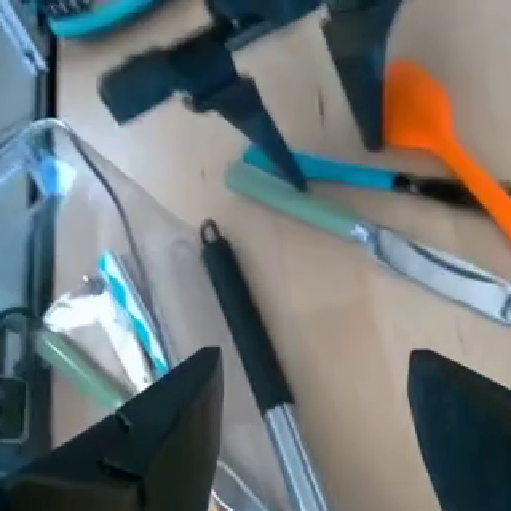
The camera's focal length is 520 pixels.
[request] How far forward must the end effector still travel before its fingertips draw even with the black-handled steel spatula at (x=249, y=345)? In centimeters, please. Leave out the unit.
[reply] 14.9
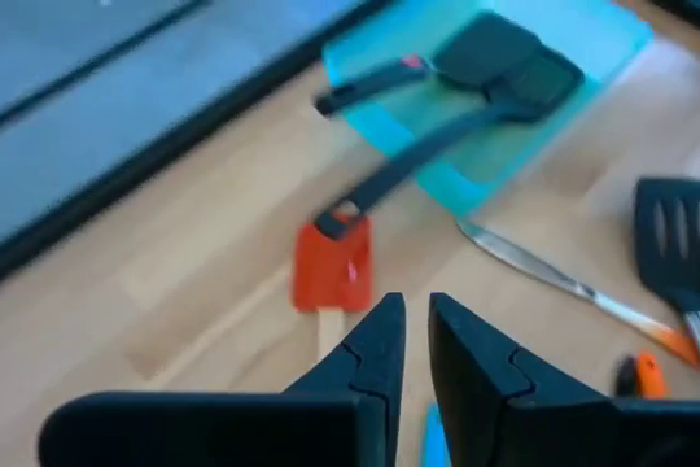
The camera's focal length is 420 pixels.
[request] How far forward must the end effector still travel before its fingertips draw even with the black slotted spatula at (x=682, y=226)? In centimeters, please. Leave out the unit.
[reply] 23.6
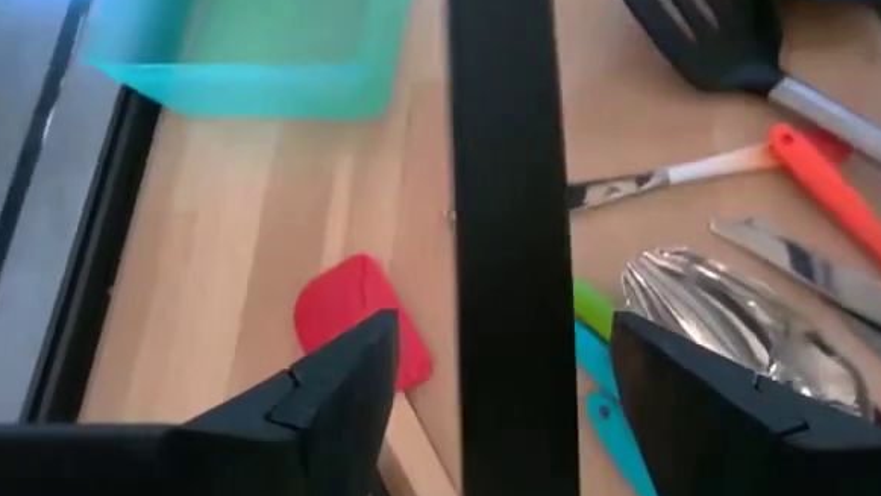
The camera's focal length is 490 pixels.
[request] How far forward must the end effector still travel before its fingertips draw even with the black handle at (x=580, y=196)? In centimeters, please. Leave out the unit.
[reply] 18.6
